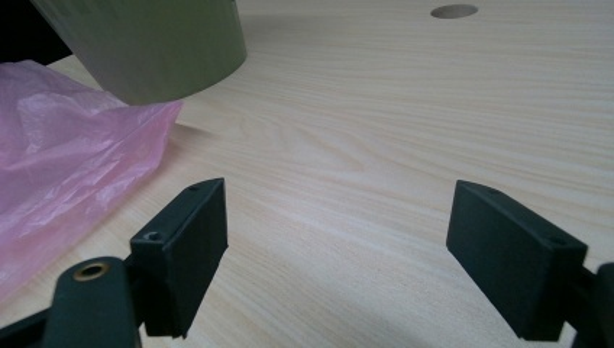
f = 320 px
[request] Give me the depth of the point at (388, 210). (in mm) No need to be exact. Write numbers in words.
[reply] one hundred sixty-five millimetres
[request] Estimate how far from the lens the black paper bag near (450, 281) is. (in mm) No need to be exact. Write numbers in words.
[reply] not in view
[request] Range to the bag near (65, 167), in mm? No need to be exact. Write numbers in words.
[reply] two hundred forty-six millimetres
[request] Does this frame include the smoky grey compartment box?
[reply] no
